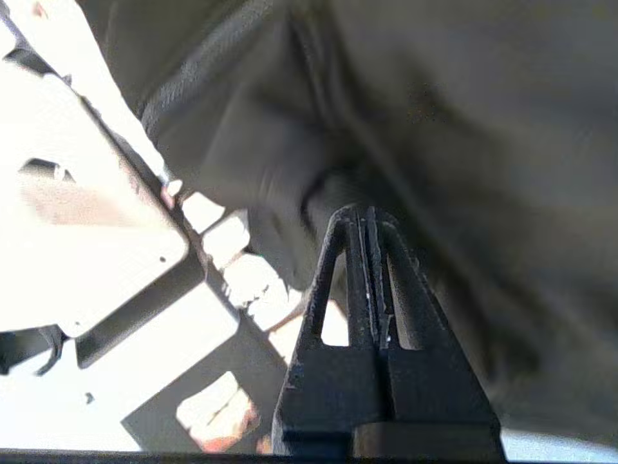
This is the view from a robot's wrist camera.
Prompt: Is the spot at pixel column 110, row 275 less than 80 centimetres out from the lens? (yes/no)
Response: yes

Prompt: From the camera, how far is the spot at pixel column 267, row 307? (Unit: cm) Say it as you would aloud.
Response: thirty-eight centimetres

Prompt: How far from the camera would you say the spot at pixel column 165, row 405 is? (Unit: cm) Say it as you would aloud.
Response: thirty-eight centimetres

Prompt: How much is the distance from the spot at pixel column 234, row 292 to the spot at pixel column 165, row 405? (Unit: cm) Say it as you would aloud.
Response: twelve centimetres

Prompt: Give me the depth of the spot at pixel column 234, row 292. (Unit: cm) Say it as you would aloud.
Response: thirty-eight centimetres

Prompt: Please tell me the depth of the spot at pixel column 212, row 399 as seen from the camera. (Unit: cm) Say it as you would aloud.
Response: thirty-eight centimetres

